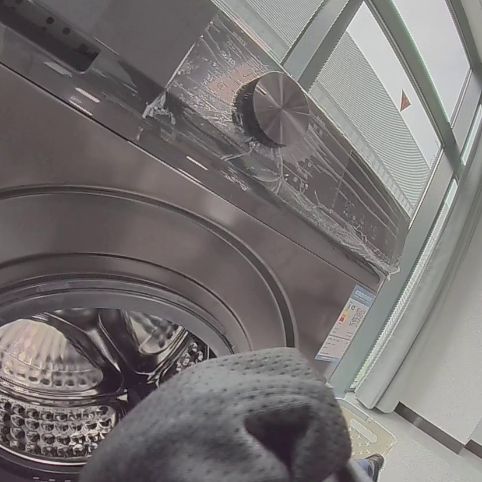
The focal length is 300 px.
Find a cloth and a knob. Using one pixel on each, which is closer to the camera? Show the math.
Cloth: at (240, 433), depth: about 8.0 cm
Knob: at (271, 107), depth: about 22.1 cm
Compare the depths: 8.0 < 22.1
Closer: cloth
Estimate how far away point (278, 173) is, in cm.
24.9
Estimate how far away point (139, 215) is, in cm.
20.5
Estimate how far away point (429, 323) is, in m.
2.020
